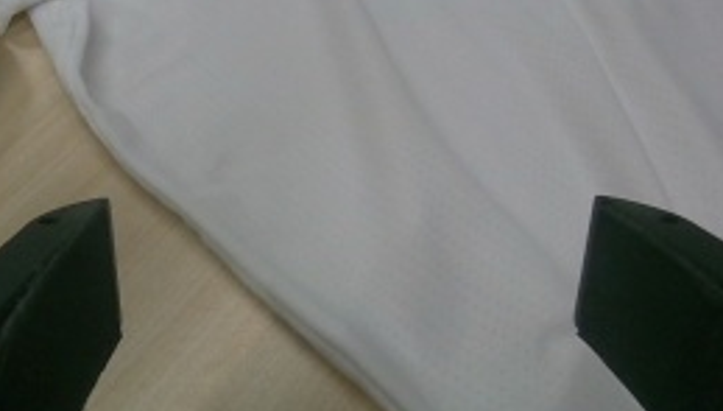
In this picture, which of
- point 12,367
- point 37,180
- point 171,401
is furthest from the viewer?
point 37,180

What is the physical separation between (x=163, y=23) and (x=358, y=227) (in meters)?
0.10

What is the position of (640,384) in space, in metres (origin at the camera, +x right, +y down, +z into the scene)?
(0.038, 0.025, 0.089)

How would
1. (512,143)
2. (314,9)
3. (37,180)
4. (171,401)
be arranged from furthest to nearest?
(314,9), (512,143), (37,180), (171,401)

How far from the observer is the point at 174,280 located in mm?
153

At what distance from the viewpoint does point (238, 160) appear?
0.573 feet

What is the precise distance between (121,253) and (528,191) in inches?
4.54

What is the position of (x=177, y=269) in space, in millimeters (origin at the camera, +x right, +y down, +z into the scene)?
(-49, 17, 155)

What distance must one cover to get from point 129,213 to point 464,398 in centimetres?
9.9

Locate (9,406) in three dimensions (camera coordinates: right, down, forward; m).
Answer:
(-0.038, 0.022, 0.062)

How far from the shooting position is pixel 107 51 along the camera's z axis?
0.638 feet

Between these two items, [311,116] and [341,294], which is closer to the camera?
[341,294]

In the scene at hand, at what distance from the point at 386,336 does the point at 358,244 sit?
27 millimetres

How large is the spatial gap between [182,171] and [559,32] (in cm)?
14.1

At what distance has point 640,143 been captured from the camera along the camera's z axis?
19.4cm

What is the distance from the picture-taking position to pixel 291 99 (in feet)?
0.63

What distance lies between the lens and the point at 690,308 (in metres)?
0.08

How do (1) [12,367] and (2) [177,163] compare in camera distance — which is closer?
(1) [12,367]

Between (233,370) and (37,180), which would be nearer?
(233,370)

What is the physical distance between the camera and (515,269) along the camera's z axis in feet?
0.54

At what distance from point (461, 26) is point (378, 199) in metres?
0.08

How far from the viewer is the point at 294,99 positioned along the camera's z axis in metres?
0.19

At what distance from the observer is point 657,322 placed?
0.09 metres
